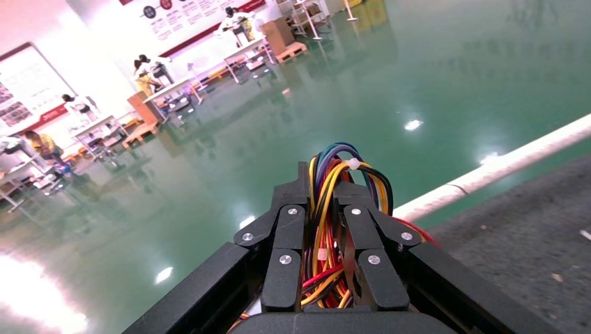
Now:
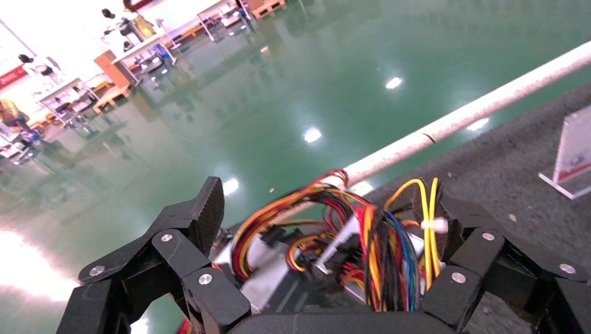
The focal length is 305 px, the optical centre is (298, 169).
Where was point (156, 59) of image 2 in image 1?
[184, 99]
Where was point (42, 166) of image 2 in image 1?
[69, 198]
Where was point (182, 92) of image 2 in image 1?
[206, 130]
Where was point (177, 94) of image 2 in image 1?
[201, 131]
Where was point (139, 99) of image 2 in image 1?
[165, 135]
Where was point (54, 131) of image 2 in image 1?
[84, 165]
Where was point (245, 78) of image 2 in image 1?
[267, 118]
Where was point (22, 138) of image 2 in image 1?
[55, 170]
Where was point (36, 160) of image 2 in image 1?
[65, 191]
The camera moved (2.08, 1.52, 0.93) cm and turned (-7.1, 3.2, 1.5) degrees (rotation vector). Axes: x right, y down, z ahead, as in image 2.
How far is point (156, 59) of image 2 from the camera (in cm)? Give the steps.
In image 1: (184, 99)
Lens distortion: small
With the camera's turn undone = (184, 99) rotated by (7.1, -3.2, -1.5) degrees = (157, 59)
Disparity in x = 157 - 156 = 1 px, too small to triangulate
Estimated depth: about 741.3 cm
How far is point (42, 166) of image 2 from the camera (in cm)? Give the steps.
In image 1: (69, 198)
Lens distortion: small
With the camera's turn undone = (69, 198) rotated by (7.1, -3.2, -1.5) degrees = (43, 167)
Disparity in x = 43 - 42 = 1 px, too small to triangulate
Estimated depth: about 516.6 cm
